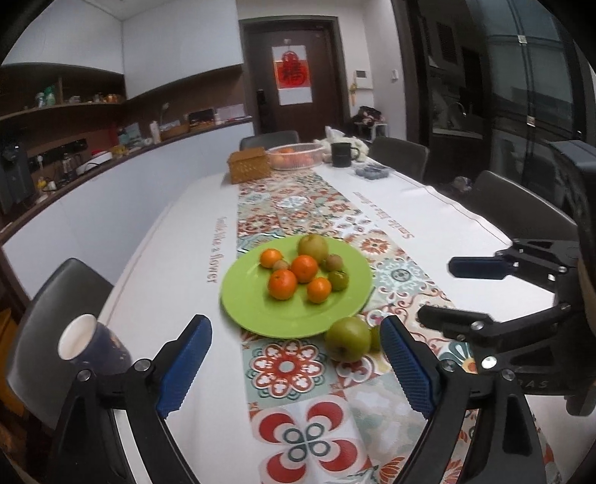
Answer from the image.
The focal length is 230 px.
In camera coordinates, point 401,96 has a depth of 157 cm.
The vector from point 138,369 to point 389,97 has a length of 236 cm.
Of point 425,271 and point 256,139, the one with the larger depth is point 256,139.
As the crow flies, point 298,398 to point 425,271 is 27 cm.
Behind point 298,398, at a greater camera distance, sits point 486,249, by 16 cm.
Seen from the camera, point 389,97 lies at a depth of 175 cm.
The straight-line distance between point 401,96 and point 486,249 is 182 cm.
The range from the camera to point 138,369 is 6 cm.
